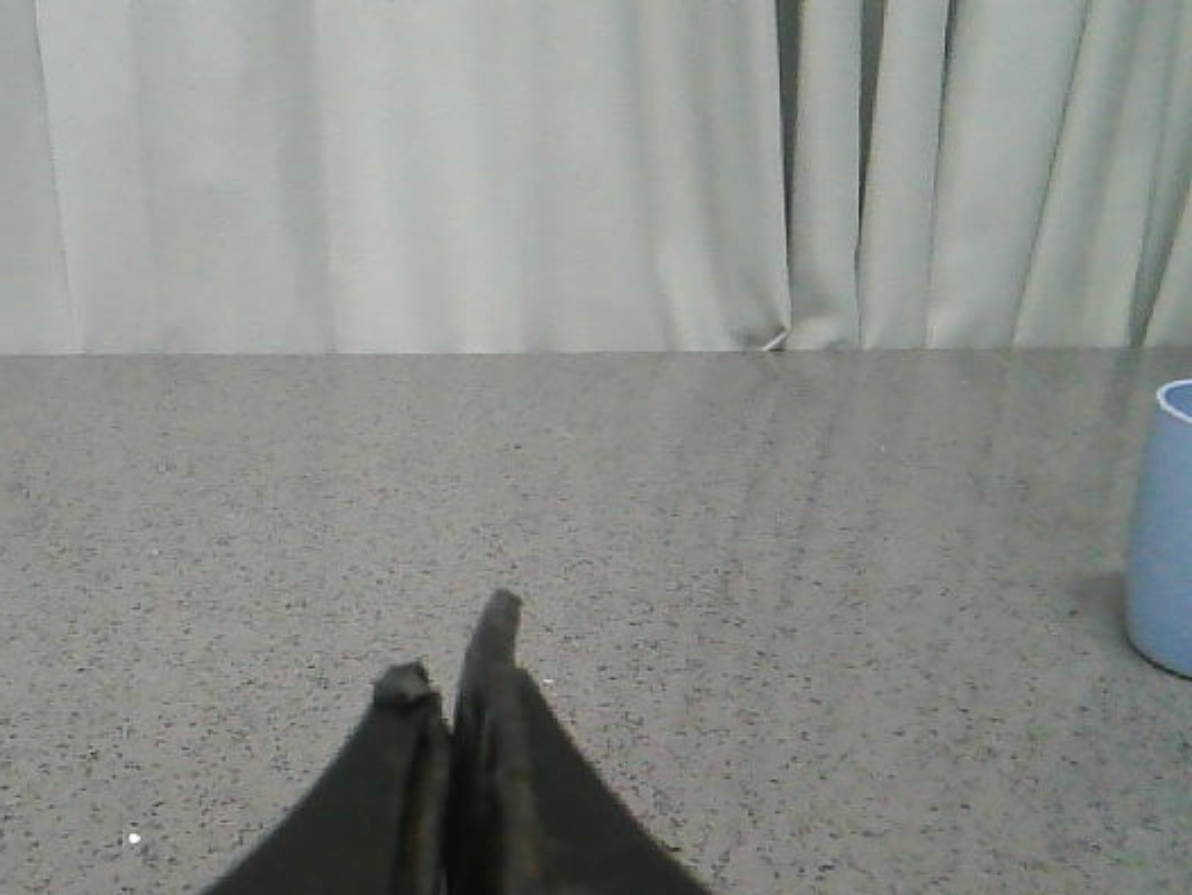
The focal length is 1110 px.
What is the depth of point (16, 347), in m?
0.809
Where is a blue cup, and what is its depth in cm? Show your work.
Pixel: (1159, 556)
Edges: (1159, 390), (1159, 662)
Size in the image = 662 - 390 = 272 px
Real size ≈ 11.0 cm
Distance from the camera = focal length × real size / size in the image = 1110 × 11.0 / 272 = 44.9 cm
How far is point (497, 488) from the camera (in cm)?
61.1
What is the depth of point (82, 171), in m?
0.756
